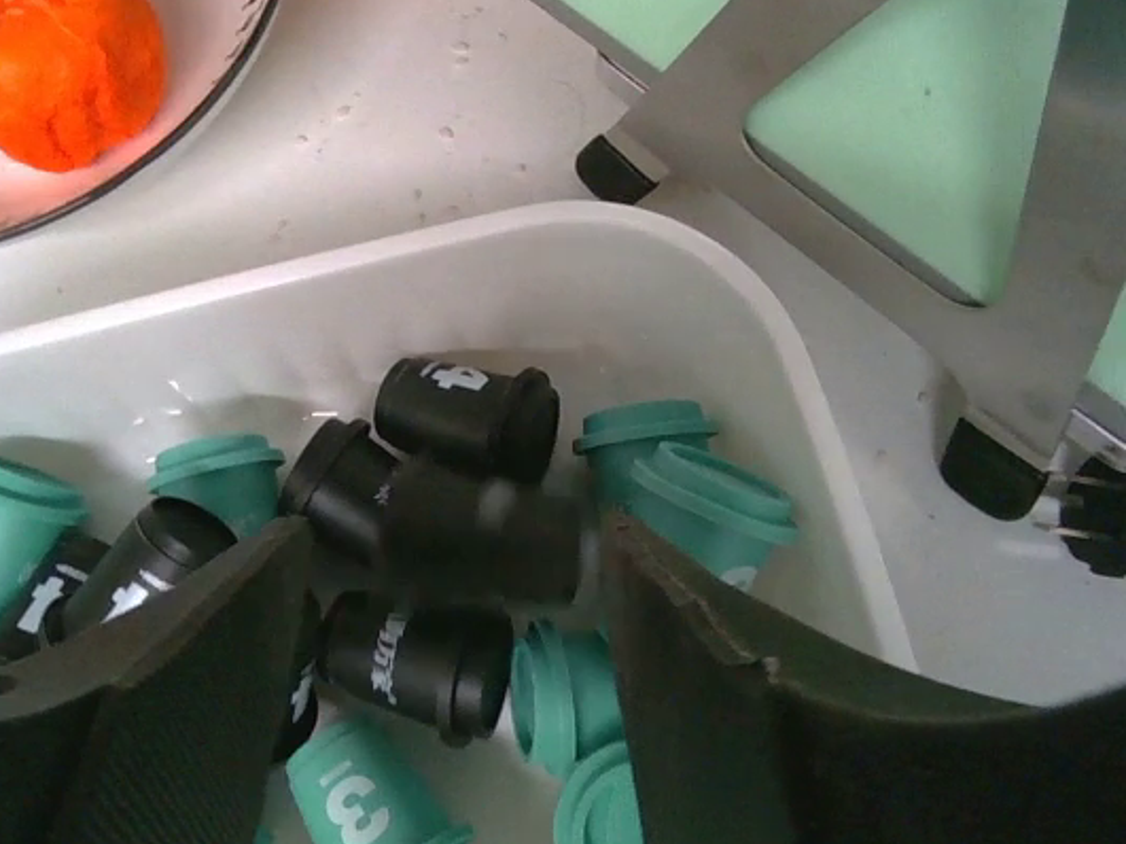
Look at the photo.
Measured along its longest side, the coffee capsule at (467, 418) is about 47 millimeters.
The storage basket at (469, 285) lies at a distance from the coffee capsule at (467, 418) of about 32 millimeters.
The width across the coffee capsule at (467, 418) works out to 26 millimeters.
